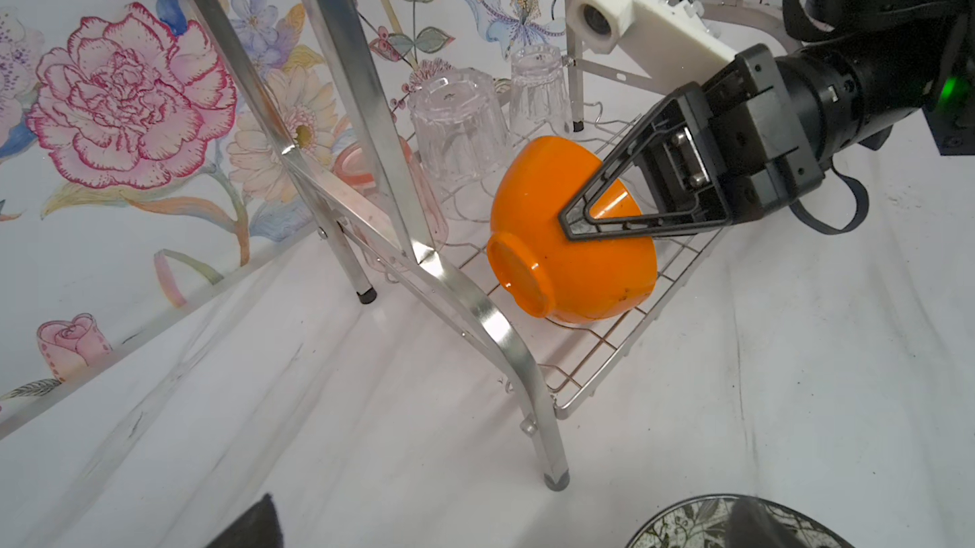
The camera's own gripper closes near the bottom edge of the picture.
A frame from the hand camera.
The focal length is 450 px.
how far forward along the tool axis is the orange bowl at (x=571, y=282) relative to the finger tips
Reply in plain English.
Counting only the direction the gripper points, the orange bowl is ahead of the jaw tips by 155 millimeters.

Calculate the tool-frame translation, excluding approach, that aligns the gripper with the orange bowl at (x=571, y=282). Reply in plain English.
To line the gripper up with the orange bowl at (x=571, y=282) in its own frame, it should move 39 millimeters to the right and 28 millimeters down.

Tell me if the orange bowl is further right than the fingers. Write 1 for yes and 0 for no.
1

